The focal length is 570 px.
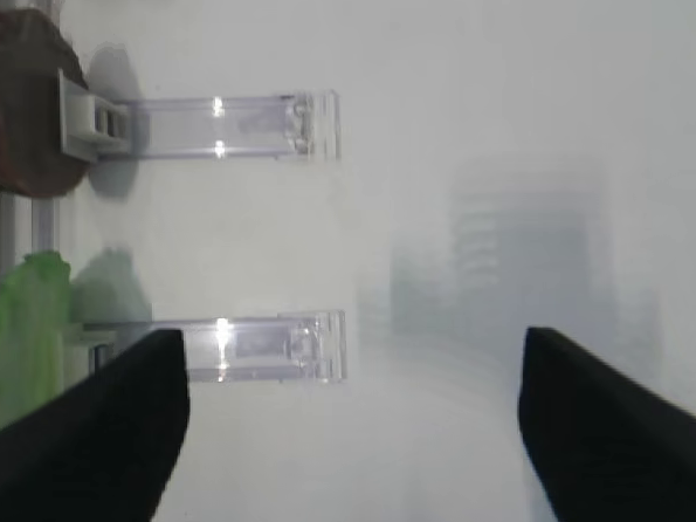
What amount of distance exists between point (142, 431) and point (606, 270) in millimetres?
288

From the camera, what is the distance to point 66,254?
33.3cm

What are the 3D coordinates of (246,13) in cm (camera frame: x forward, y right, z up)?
(32.9, -5.9, 14.3)

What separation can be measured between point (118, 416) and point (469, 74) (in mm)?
288

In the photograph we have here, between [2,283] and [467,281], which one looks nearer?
[2,283]

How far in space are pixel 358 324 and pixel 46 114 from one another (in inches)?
7.54

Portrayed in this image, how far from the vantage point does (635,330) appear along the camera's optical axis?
0.323 m

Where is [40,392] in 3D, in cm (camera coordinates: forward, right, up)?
(27.3, -14.4, -6.2)

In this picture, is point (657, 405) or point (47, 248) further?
point (47, 248)

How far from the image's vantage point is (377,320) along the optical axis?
0.327 m

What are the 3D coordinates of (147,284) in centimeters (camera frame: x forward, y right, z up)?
(33.0, -11.5, -1.4)

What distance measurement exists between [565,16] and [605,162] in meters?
0.085

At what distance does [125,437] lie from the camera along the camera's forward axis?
0.094m

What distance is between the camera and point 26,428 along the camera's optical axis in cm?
8.0

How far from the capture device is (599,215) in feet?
1.057

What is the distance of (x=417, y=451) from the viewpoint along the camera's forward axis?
0.326 metres

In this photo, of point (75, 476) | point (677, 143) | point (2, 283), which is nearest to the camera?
point (75, 476)

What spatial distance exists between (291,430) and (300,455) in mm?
15

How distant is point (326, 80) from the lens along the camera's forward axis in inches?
12.89

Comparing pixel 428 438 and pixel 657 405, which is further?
pixel 428 438

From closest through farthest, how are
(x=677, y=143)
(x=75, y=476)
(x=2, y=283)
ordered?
(x=75, y=476), (x=2, y=283), (x=677, y=143)

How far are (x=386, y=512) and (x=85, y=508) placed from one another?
275mm

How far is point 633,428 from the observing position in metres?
0.080
